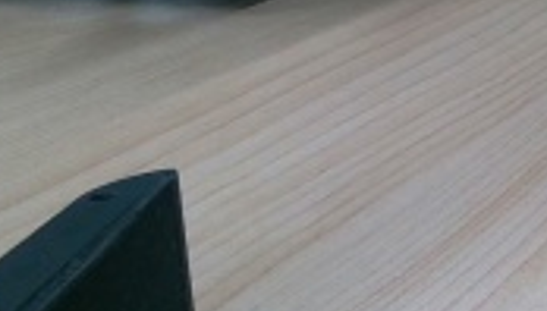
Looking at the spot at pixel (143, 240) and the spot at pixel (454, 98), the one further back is the spot at pixel (454, 98).
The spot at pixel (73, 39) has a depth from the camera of 0.308 metres.
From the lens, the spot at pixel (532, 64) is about 0.269 metres away.
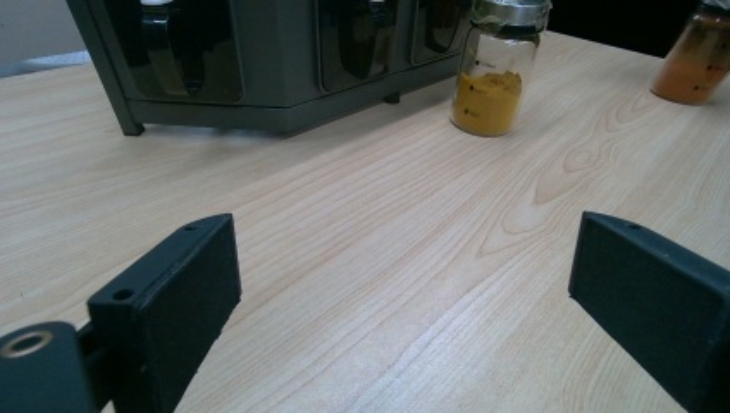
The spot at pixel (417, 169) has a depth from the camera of 0.289 metres.
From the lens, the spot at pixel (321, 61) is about 0.291 metres away.
